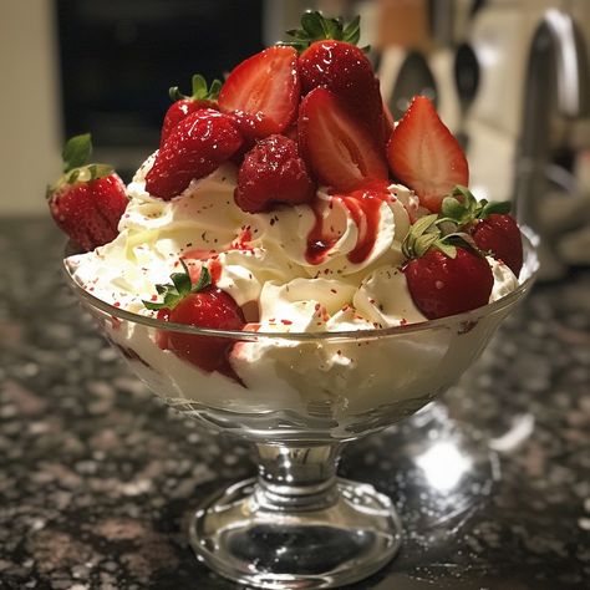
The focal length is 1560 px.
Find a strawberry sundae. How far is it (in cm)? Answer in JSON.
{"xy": [291, 237], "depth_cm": 39.5}
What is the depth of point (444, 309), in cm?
38.4
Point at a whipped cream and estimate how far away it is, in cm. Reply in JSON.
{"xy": [284, 298], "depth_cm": 38.8}
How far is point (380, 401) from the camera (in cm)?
38.8
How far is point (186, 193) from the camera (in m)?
0.41
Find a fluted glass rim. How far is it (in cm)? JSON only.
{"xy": [329, 335], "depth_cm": 36.7}
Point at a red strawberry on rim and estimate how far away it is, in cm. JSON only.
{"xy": [86, 197], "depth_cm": 42.7}
